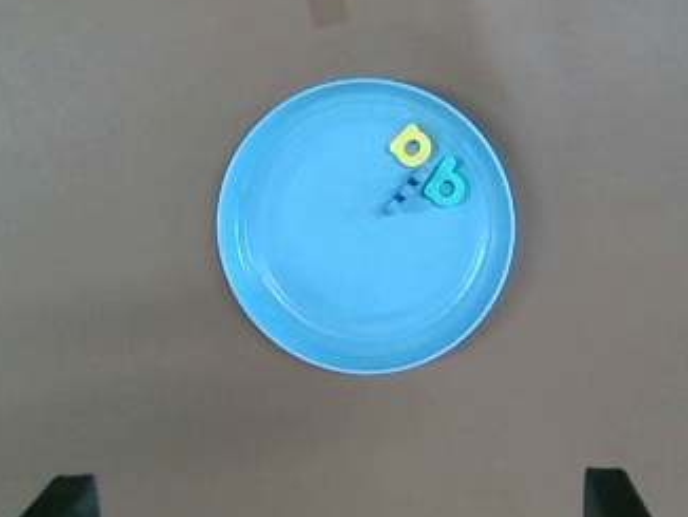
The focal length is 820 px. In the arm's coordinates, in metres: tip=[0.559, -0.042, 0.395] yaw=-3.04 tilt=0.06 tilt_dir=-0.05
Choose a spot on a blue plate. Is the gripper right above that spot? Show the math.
Blue plate: pixel (359, 285)
Going straight down, the gripper lands at: (414, 222)
Gap right in the image ≈ -0.039 m
Gap up in the image ≈ -0.043 m
Image right, in the arm's axes = (cos(yaw), sin(yaw)) = (cos(-3.04), sin(-3.04)) = (-0.995, -0.101)
Image up, in the arm's axes = (-sin(yaw), cos(yaw)) = (0.101, -0.995)
Move = gap right × image right + gap up × image up = -0.039 × (-0.995, -0.101) + (-0.043) × (0.101, -0.995) = (0.034, 0.047) m
Goal = tip + move = (0.559, -0.042) + (0.034, 0.047) = (0.593, 0.005) m
Distance to move = √(0.034² + 0.047²) = 0.058 m
Lined up (within 0.02 m)? 0.058 ≥ 0.02, so no
